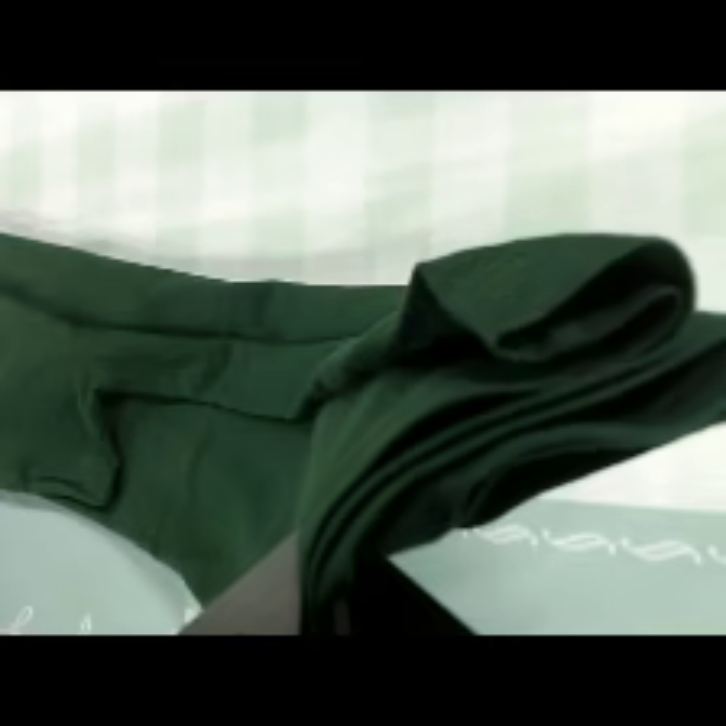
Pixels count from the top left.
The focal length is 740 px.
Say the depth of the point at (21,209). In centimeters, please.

55.0 cm

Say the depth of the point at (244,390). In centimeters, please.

41.6 cm

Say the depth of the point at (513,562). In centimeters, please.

35.0 cm

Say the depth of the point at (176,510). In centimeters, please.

43.8 cm

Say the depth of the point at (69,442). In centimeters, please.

47.9 cm

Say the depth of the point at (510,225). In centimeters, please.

35.3 cm

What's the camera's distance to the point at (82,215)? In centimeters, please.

51.5 cm

